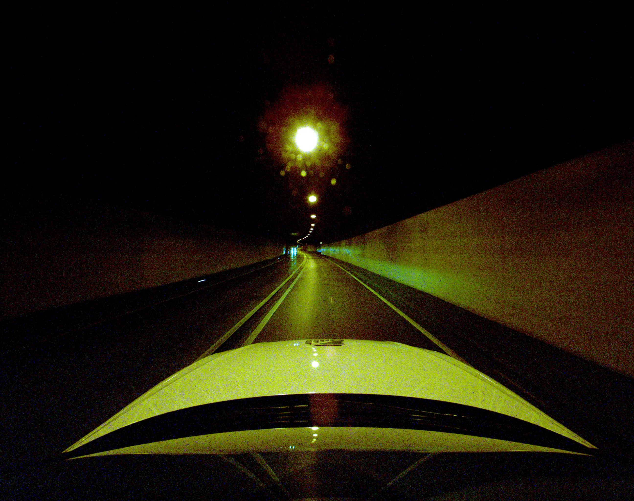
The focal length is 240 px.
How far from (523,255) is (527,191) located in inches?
41.3

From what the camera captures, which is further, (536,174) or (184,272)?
(184,272)

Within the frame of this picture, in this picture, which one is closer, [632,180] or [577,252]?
[632,180]

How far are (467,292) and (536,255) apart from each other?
1985 mm

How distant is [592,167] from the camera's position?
300 centimetres

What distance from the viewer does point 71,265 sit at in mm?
5829

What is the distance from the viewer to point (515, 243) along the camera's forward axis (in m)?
4.19

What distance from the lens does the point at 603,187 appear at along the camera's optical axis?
9.43 feet

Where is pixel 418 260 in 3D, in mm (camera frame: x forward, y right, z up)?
(8365, 3414, -381)

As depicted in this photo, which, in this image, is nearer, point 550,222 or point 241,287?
point 550,222

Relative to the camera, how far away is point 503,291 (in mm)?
4458

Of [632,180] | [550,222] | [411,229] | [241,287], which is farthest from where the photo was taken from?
[241,287]

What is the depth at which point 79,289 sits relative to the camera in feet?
19.8

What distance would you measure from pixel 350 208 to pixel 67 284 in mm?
17097

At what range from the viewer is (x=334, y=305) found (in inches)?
254

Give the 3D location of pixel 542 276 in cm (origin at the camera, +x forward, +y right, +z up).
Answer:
(368, 342, -42)

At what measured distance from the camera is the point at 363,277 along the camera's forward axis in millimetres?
12623

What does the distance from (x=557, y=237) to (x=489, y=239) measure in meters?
1.40

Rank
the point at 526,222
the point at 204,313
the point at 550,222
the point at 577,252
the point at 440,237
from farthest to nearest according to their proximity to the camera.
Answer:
the point at 440,237, the point at 204,313, the point at 526,222, the point at 550,222, the point at 577,252

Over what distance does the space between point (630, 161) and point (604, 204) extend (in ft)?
1.60

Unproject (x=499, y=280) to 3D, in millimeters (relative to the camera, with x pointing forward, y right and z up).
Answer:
(4550, 3418, -589)

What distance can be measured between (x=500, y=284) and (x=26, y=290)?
9.57 m

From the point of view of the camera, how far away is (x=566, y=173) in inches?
130
